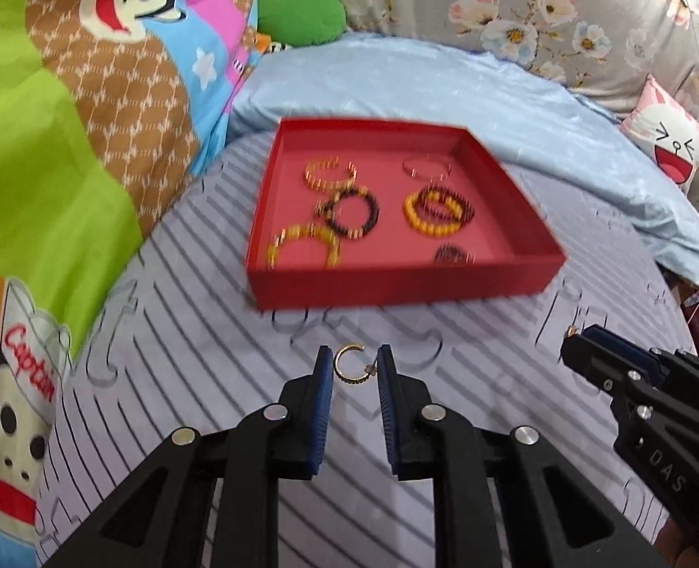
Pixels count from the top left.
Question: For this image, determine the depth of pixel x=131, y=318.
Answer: 20.0 centimeters.

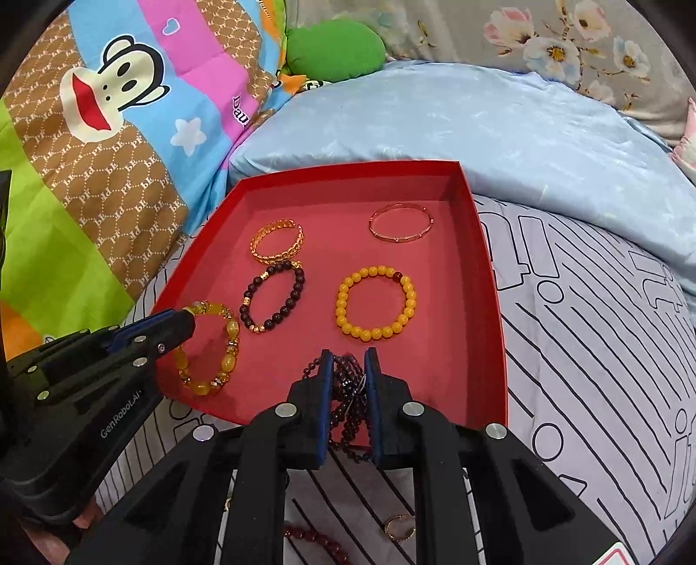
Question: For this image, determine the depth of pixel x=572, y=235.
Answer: 20.1 centimeters.

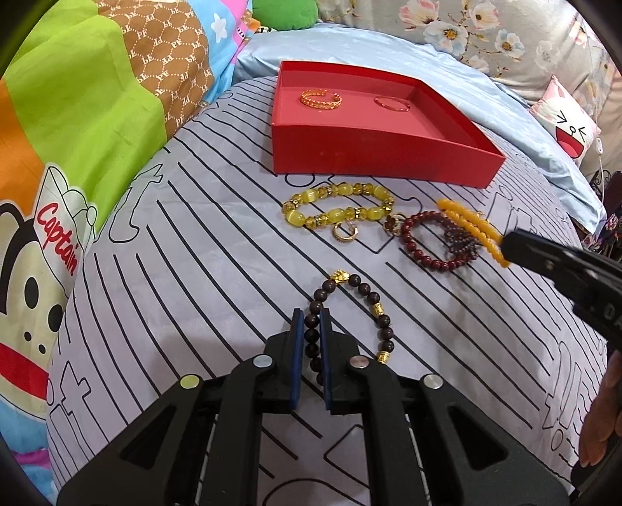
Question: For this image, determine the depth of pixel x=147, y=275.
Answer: 13.9 centimeters.

